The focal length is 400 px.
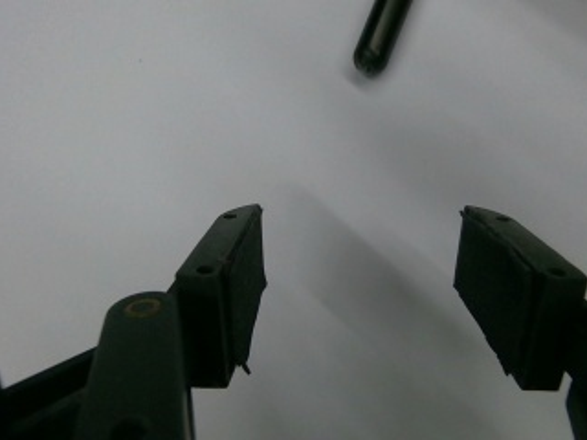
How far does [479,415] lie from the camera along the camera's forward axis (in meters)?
0.117

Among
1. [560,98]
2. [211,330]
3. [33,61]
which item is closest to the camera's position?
[211,330]

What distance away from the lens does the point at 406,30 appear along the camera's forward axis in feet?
0.440

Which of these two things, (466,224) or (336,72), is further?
(336,72)

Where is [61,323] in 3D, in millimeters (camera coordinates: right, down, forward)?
(-80, 36, 144)

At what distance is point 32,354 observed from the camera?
0.144 meters

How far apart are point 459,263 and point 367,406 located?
0.190 feet

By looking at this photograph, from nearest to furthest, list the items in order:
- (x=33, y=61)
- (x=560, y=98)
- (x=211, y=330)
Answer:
(x=211, y=330), (x=560, y=98), (x=33, y=61)

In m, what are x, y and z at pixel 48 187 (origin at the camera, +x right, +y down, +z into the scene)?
(-0.087, -0.012, 0.150)

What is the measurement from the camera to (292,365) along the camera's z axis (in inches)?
5.07

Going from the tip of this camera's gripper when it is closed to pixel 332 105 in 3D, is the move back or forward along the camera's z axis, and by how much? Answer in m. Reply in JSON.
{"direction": "forward", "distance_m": 0.024}

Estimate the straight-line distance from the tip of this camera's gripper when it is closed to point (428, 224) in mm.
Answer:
30

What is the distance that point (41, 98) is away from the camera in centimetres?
15.4

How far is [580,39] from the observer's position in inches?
4.89

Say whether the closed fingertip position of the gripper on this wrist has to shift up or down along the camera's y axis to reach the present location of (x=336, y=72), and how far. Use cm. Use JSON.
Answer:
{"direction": "up", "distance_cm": 5.7}

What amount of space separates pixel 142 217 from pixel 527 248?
12.0 centimetres

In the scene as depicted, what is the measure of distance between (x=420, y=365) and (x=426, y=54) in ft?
0.338

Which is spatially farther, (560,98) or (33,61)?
(33,61)

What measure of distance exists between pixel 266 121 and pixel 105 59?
66mm

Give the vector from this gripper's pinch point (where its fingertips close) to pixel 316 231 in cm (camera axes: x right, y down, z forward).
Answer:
(-1.0, -0.3, 2.1)

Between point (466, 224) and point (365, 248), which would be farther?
point (365, 248)

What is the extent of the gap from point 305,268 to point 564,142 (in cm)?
9.4

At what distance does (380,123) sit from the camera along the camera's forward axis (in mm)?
132

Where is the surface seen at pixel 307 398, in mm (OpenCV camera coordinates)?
(5, 57, 127)

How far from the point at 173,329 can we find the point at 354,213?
0.263 ft

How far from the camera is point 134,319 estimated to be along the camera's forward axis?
0.065 m

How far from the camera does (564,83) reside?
0.405ft
